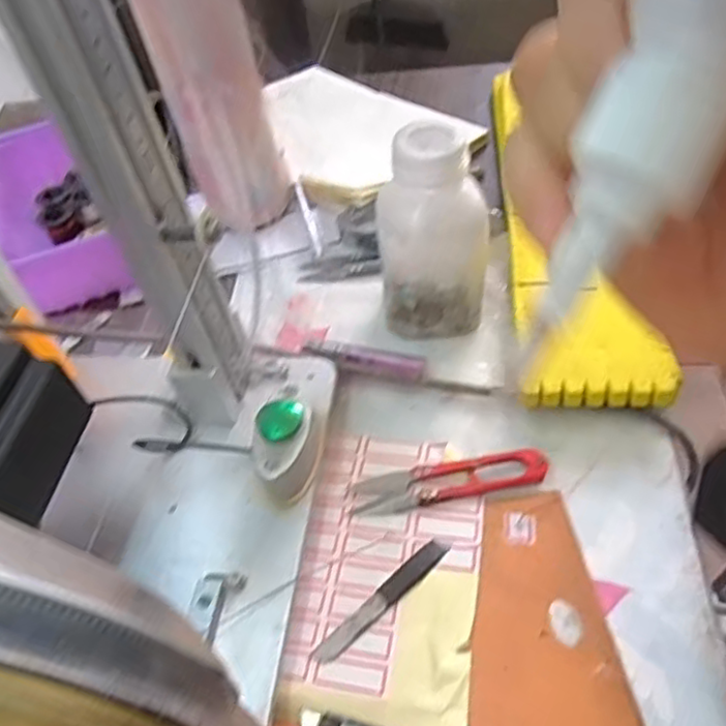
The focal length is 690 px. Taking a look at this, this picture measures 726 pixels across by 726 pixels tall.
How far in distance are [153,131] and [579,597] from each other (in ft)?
0.906

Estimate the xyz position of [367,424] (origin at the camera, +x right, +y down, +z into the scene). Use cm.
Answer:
(0.3, 3.5, 39.2)

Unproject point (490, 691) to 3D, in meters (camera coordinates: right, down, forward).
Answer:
(0.054, 0.139, 0.291)

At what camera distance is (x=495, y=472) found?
35.5cm

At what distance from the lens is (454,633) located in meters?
0.308

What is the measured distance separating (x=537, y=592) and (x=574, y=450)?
0.080 metres

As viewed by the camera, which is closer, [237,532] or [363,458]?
[237,532]

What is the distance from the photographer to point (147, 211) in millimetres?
283

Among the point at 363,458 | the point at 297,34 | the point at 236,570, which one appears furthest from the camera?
the point at 297,34

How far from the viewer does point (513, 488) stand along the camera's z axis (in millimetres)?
350

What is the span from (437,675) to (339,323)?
22.5 cm

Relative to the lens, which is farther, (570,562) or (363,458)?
(363,458)

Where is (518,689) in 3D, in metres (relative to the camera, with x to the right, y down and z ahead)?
(0.066, 0.137, 0.290)

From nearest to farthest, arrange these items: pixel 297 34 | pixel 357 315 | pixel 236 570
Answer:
pixel 236 570
pixel 357 315
pixel 297 34

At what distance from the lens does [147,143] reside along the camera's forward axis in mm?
282

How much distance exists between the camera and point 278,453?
0.332 m

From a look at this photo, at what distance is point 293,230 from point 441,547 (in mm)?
277

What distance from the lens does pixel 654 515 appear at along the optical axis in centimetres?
33.6

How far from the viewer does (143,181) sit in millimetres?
279

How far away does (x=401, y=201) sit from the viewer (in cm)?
36.7

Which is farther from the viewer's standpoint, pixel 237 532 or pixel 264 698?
pixel 237 532

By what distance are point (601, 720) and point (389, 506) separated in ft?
0.431

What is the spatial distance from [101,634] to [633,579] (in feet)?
0.829
